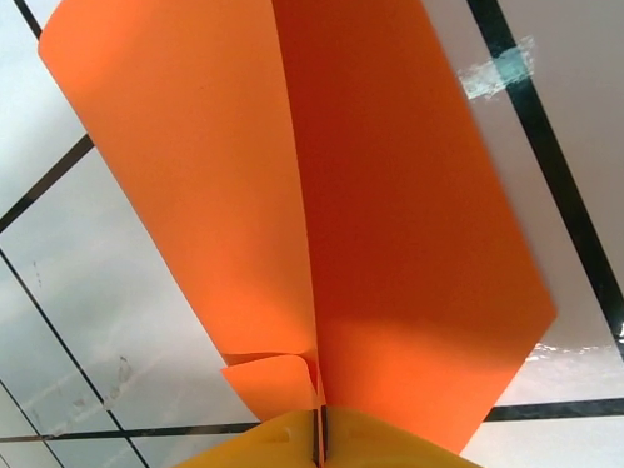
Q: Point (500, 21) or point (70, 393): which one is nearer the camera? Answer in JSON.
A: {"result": "point (500, 21)"}
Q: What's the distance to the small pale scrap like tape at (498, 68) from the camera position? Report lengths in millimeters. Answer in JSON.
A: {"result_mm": 78}
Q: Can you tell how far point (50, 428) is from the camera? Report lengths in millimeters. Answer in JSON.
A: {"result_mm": 261}
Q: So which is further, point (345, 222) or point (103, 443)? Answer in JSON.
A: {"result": "point (103, 443)"}
